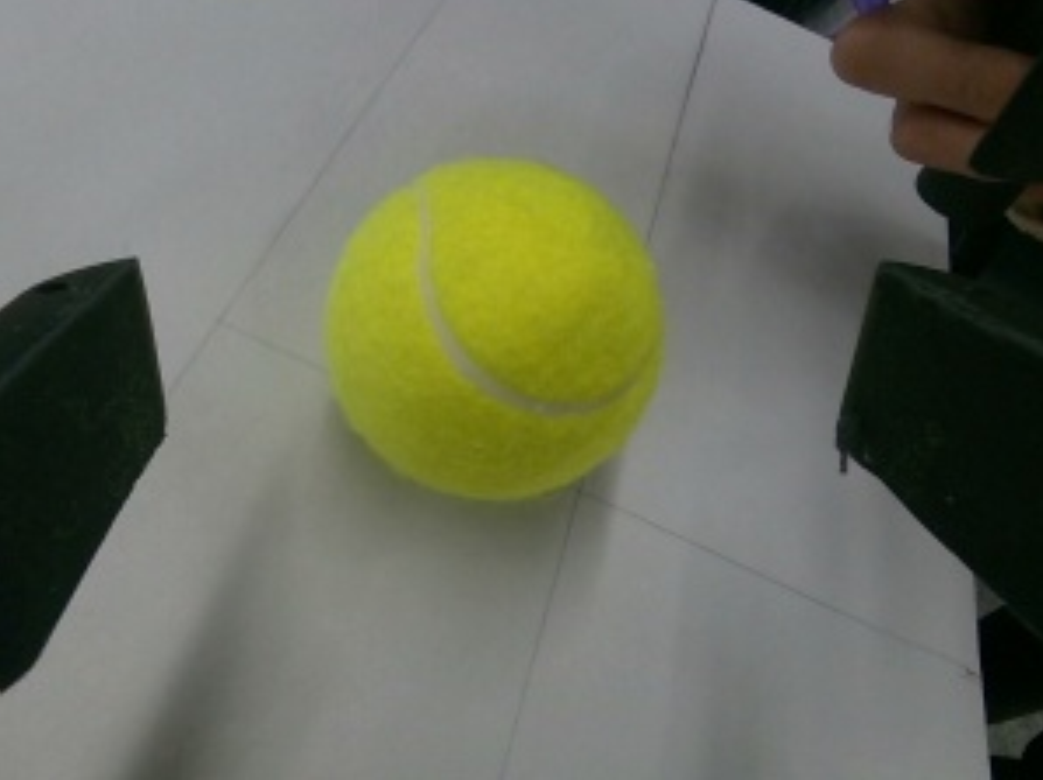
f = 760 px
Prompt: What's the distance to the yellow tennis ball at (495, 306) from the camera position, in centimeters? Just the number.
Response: 12.1

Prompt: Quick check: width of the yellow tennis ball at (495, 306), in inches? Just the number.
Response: 2.4

